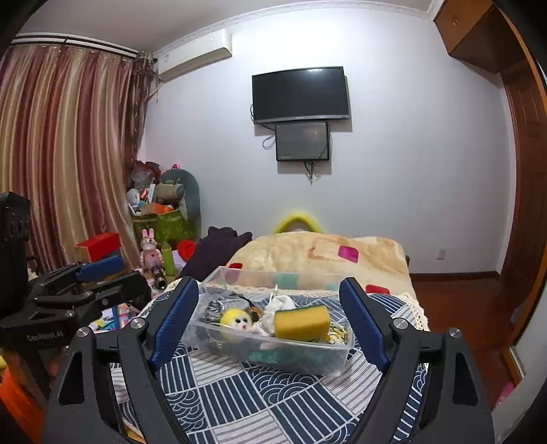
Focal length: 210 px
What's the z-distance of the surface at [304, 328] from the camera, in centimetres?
Roughly 21.1 centimetres.

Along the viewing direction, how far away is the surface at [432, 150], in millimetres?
About 1151 millimetres.

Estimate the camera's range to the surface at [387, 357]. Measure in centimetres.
Estimated at 5.7 centimetres.

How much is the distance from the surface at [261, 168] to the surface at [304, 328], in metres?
It comes to 1.531 metres.

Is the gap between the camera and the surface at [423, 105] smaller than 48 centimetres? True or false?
False.

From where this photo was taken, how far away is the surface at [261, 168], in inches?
It's 64.1 inches away.

